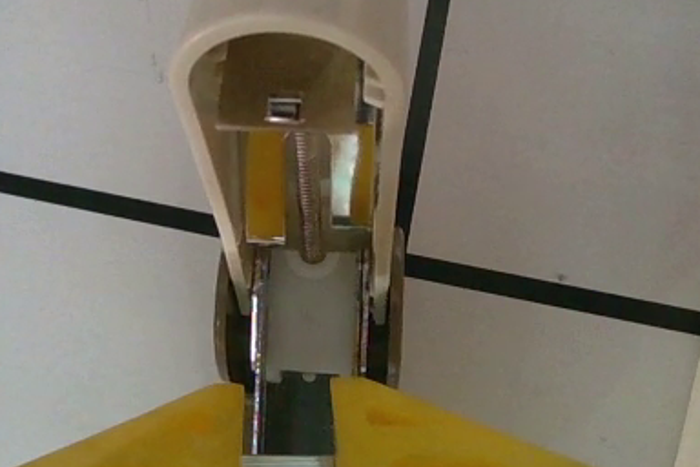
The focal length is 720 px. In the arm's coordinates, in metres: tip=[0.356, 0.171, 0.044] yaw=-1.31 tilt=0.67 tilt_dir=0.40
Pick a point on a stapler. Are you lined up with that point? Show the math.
Stapler: at (294, 152)
Going straight down, the gripper lands at: (298, 404)
Offset right in the image ≈ 0.003 m
Offset up in the image ≈ 0.032 m
Image right, in the arm's axes = (cos(yaw), sin(yaw)) = (cos(-1.31), sin(-1.31)) = (0.258, -0.966)
Image up, in the arm's axes = (-sin(yaw), cos(yaw)) = (0.966, 0.258)
Move = offset right · image right + offset up · image up = 0.003 · (0.258, -0.966) + 0.032 · (0.966, 0.258) = (0.032, 0.005) m
New position = tip + move = (0.356, 0.171) + (0.032, 0.005) = (0.388, 0.176) m
Length of the move = √(0.032² + 0.005²) = 0.032 m
Lined up (within 0.02 m)? 0.032 ≥ 0.02, so no
